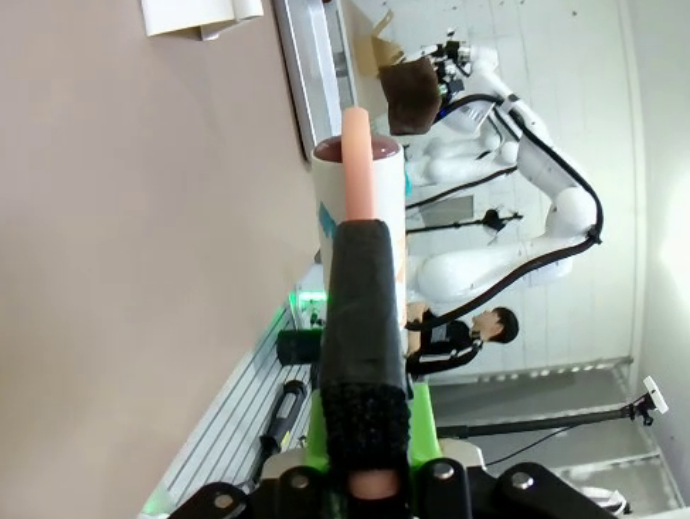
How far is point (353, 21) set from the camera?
2.384 m

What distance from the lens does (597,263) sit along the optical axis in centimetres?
425.7

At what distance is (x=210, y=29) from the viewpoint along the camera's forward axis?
0.517 m

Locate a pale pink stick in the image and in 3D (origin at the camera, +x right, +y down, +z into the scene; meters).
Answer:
[359,163], at (0.005, -0.035, 0.186)

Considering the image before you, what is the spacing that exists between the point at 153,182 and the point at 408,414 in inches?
14.66

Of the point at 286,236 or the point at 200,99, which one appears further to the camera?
the point at 286,236

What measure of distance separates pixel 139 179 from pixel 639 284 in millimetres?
4729

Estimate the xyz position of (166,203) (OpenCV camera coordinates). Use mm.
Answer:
(-160, -51, 439)

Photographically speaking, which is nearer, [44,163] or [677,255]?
[44,163]

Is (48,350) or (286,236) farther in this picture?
(286,236)

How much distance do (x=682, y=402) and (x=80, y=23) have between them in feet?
13.572

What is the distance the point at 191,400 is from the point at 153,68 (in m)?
0.306

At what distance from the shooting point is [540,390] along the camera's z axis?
447.7 cm

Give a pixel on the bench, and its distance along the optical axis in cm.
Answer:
[61,275], 30.0 cm

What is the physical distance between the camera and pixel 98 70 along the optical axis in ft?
1.136

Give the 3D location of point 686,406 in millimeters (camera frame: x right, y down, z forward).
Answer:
(2534, 1057, 3098)

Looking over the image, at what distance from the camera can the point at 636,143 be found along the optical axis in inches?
150.10

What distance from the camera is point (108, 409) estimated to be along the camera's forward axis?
327 millimetres

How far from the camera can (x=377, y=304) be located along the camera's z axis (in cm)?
13.3
